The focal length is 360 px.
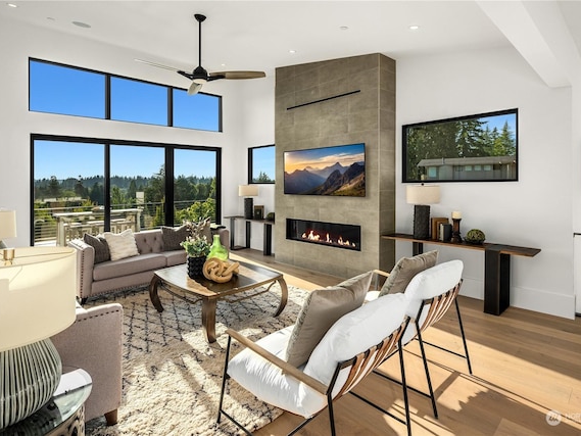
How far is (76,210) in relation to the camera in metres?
5.80

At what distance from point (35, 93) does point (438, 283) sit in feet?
19.6

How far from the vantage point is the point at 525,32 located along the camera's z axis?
256 cm

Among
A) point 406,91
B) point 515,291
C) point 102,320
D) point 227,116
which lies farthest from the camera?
point 227,116

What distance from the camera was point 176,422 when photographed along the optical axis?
216 centimetres

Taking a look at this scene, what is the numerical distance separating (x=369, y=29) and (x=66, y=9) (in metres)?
3.53

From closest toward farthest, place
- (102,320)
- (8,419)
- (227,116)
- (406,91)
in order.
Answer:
(8,419) < (102,320) < (406,91) < (227,116)

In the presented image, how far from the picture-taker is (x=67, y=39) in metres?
5.44

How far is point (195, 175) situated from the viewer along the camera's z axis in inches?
288

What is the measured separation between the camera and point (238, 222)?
26.2 feet

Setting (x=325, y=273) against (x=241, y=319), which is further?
(x=325, y=273)

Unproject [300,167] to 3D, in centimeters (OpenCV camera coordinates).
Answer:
(17, -83, 600)

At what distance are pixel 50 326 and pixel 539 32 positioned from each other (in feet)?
11.0

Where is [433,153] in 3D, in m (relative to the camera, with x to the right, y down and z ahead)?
(1.91, -0.86, 4.78)

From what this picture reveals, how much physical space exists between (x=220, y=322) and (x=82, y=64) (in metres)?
4.66

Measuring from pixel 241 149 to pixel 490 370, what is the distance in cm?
630

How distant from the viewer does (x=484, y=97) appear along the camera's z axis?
14.1 feet

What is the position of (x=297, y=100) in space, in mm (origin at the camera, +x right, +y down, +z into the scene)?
(120, -1961, 6018)

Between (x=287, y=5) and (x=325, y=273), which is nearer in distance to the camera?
(x=287, y=5)

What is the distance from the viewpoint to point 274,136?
702cm

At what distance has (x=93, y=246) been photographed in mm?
4512

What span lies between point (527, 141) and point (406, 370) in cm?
294
